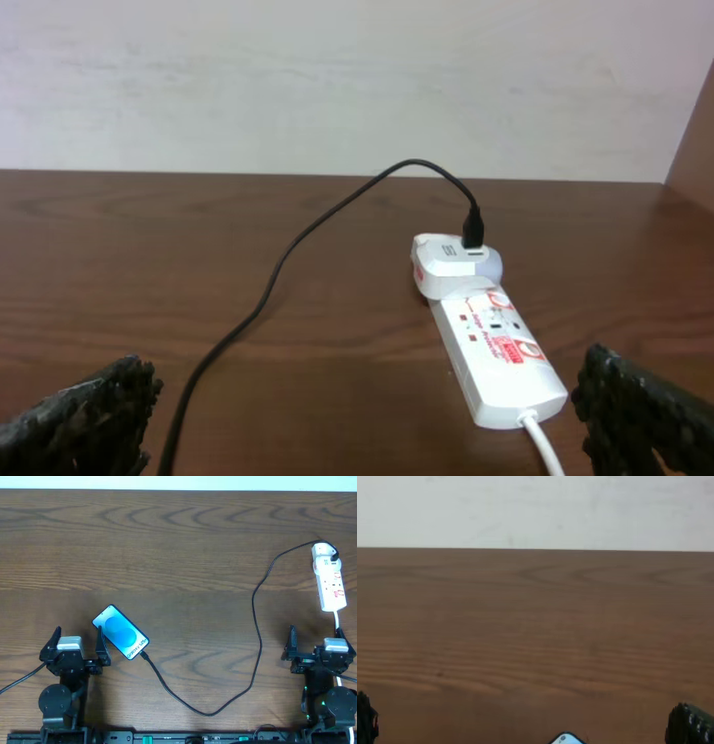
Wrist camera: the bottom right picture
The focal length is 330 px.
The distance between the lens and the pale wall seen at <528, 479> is 55.0 cm.
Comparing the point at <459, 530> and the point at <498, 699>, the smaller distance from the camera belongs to the point at <498, 699>.
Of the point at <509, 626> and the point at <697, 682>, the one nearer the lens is the point at <697, 682>.
